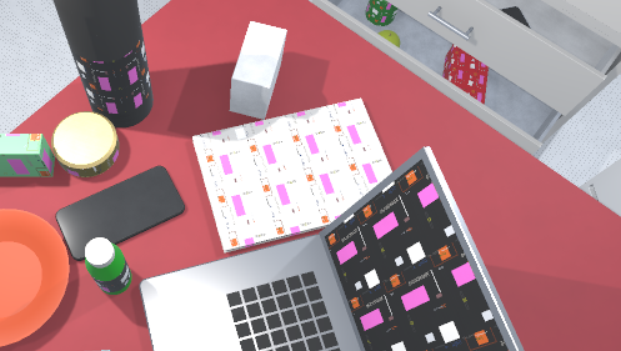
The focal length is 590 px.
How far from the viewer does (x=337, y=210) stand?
774mm

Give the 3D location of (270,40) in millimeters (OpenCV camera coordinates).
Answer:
(-54, -179, 783)

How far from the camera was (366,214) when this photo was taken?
0.672 m

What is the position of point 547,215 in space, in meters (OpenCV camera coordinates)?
(0.309, 0.053, 0.830)

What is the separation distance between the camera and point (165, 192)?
749 millimetres

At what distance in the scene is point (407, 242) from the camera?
2.036ft

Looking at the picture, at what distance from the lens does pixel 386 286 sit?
2.145 feet

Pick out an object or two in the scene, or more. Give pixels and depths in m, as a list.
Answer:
- phone [120,210]: 0.729 m
- box [13,155]: 0.678 m

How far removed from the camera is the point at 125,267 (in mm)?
652

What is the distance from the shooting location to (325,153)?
31.76 inches

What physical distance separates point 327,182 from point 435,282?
0.238m

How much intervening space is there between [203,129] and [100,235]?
0.666 feet

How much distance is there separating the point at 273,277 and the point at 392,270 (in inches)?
6.13

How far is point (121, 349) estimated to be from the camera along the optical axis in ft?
2.192
